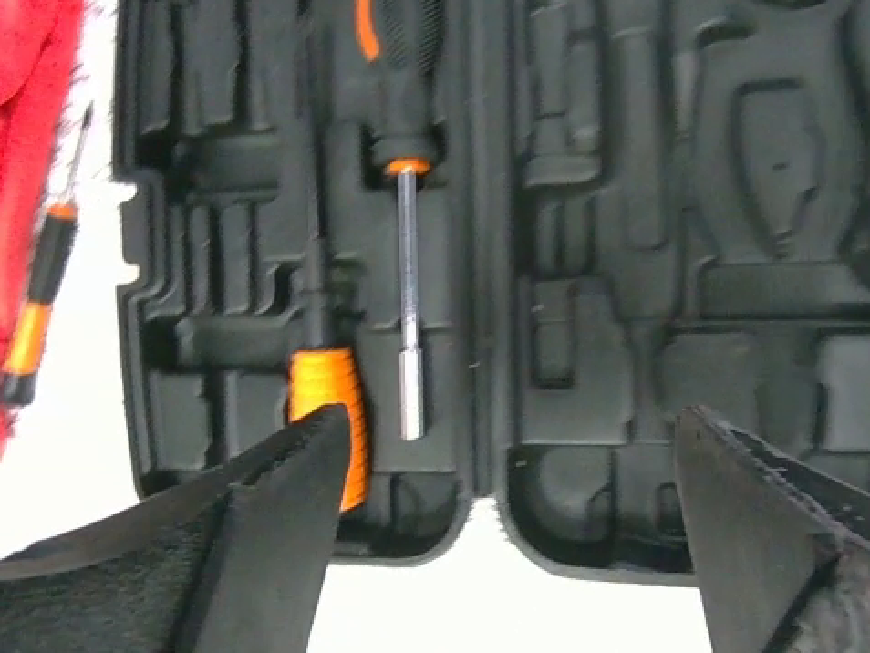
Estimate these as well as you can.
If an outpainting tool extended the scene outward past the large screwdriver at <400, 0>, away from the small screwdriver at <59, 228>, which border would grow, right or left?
right

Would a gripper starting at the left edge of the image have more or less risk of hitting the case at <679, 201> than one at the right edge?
less

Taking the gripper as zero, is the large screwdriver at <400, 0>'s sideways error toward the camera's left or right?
left

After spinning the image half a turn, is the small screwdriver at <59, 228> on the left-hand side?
no

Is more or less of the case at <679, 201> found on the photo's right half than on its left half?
more

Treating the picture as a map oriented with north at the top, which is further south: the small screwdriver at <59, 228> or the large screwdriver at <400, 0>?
the small screwdriver

